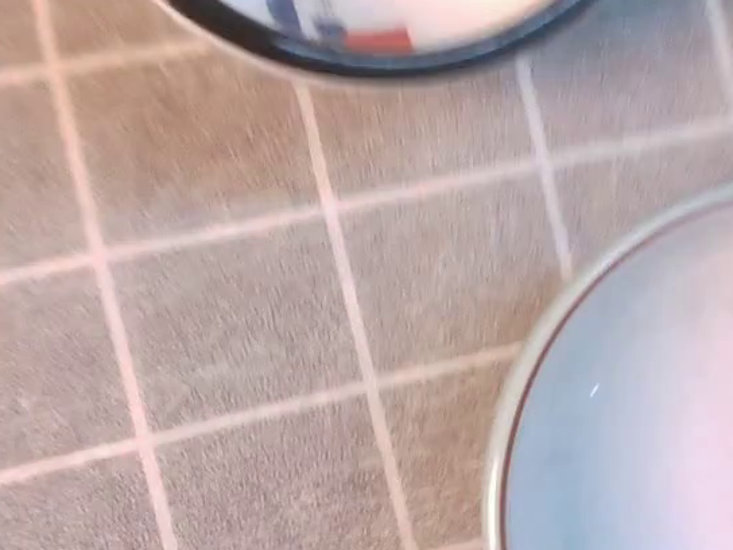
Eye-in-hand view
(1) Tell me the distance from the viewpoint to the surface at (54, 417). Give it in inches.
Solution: 9.7
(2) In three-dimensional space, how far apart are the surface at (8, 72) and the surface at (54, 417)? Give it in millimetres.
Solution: 69
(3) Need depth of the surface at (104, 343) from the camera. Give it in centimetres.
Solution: 24.8
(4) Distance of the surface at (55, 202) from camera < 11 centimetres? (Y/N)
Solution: N
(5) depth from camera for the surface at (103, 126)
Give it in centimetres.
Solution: 25.2
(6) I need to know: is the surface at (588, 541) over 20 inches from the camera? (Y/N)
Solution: N
